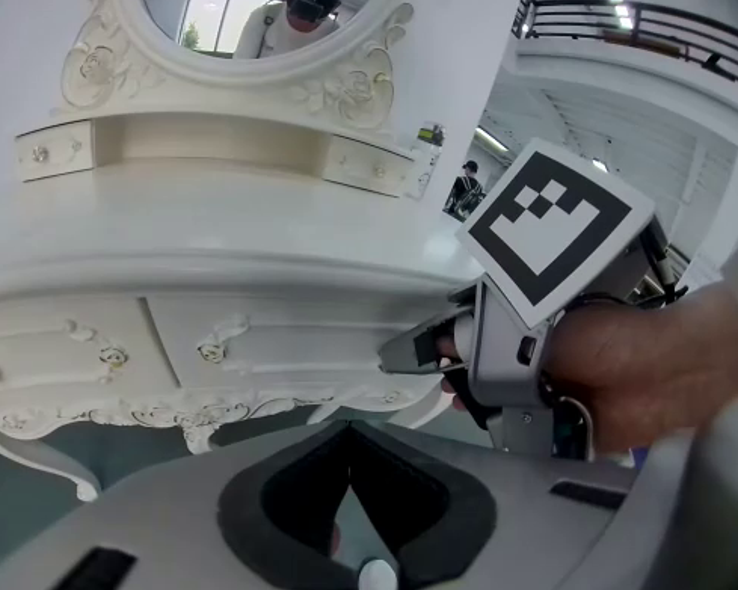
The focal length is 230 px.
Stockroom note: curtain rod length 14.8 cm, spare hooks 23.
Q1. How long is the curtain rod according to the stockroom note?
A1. The curtain rod is 14.8 cm long.

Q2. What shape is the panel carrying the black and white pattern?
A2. The patterned panel is square.

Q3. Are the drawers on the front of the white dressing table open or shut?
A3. Shut

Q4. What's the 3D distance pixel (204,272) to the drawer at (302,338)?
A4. 0.100 metres

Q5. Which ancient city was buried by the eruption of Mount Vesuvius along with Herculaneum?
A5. Pompeii

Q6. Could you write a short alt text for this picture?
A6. A hand holds a gripper with a black and white marker beside an ornate white vanity with a mirror.

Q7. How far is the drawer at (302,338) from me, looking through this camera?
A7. 0.184 metres

